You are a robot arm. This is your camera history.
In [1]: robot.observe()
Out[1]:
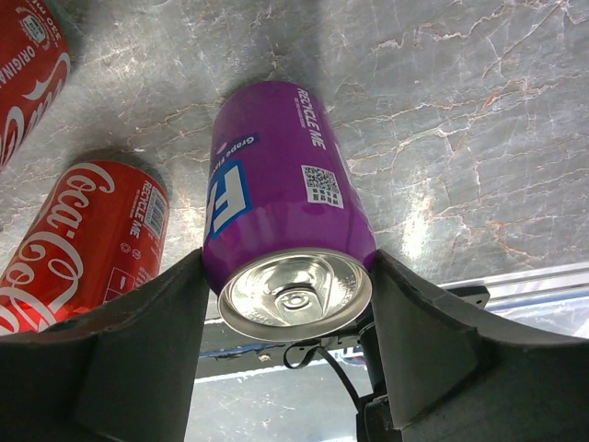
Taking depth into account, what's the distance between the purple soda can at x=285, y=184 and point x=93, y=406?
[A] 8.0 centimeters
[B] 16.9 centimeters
[A]
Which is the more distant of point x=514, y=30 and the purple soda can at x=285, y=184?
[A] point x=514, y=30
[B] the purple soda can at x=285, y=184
[A]
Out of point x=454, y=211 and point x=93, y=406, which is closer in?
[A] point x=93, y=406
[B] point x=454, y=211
[A]
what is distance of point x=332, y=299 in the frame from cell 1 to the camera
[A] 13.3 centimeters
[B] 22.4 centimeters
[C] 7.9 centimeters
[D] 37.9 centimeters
[A]
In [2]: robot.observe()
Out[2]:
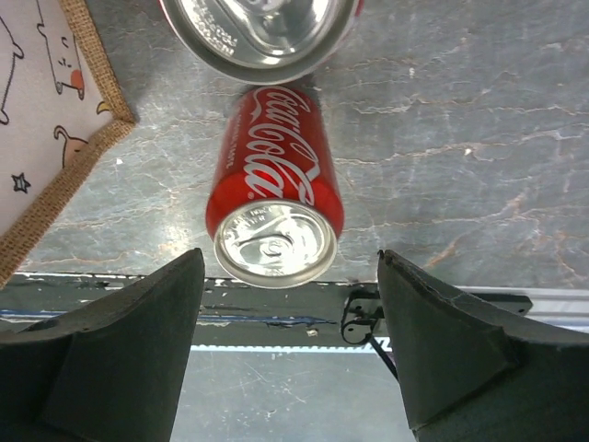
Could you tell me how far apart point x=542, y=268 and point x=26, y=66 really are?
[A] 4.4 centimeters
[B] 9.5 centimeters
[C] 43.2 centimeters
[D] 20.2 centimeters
[C]
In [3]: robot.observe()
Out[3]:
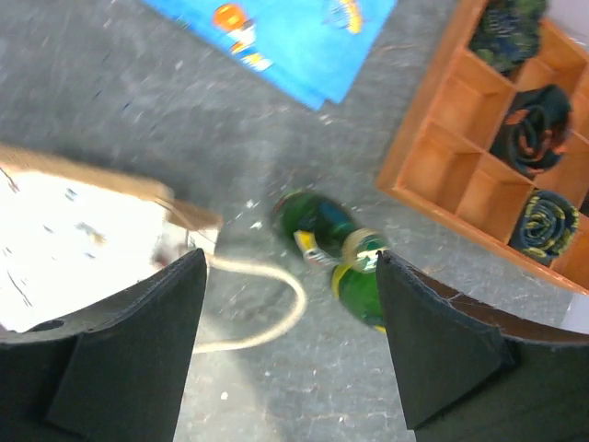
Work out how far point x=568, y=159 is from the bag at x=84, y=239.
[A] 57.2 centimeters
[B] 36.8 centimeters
[A]
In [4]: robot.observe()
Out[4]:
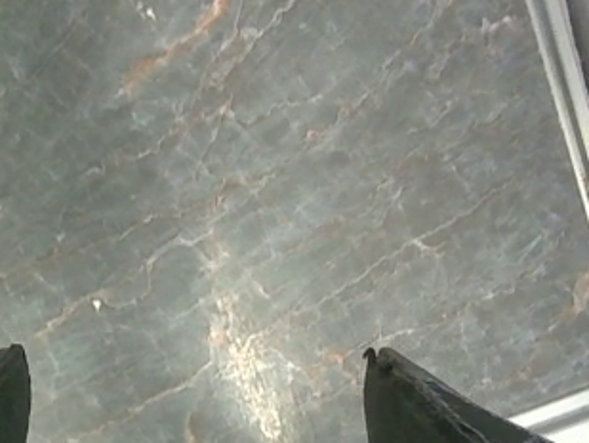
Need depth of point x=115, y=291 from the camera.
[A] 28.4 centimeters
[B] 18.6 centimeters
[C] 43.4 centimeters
[C]
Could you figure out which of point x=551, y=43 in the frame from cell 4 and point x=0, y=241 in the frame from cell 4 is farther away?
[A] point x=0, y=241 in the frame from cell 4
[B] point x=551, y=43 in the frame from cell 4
[B]
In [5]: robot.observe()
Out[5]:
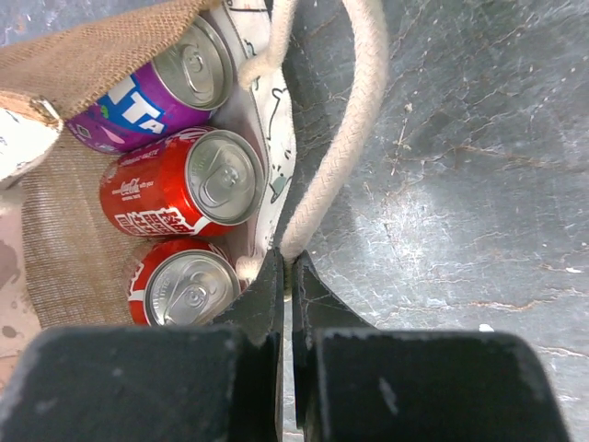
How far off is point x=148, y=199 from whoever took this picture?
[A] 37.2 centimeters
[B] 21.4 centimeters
[B]
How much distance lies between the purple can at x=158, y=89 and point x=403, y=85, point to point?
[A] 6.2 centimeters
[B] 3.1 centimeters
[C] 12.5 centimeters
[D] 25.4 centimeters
[C]
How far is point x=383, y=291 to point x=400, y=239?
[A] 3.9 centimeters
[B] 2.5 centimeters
[A]
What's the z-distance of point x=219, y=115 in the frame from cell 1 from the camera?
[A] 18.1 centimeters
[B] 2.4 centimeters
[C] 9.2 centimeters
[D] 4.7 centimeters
[A]
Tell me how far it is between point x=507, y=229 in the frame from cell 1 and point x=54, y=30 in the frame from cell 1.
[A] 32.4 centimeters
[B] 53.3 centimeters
[A]
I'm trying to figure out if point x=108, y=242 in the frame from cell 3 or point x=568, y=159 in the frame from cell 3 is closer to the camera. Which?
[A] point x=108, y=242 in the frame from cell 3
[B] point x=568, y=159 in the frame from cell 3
[A]
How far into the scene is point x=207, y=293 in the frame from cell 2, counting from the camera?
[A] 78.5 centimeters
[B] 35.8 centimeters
[B]
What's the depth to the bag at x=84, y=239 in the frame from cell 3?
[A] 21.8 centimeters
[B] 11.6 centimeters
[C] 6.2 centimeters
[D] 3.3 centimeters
[A]
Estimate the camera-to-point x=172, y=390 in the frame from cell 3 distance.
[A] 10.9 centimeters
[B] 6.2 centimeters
[A]
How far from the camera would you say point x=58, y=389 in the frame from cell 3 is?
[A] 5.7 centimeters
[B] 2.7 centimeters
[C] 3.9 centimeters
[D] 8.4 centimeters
[A]
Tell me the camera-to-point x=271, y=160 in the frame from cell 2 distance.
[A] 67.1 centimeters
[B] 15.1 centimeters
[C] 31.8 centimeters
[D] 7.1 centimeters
[B]
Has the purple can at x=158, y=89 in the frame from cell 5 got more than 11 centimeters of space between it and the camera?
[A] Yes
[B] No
[A]
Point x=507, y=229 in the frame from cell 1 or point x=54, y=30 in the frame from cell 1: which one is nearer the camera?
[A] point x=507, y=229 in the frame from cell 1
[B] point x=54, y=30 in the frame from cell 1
[B]
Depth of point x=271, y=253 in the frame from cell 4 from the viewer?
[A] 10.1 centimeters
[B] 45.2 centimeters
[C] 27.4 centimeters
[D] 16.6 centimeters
[B]
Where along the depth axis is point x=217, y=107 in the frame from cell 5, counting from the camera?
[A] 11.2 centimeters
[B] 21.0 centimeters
[B]
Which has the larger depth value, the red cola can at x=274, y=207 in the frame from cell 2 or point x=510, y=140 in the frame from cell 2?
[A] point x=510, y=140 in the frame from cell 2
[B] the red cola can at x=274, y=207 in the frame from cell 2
[A]
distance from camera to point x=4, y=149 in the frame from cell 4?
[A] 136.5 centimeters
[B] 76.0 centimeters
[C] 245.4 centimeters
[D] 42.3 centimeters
[D]
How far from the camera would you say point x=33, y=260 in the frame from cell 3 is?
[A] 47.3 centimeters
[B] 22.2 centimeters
[B]
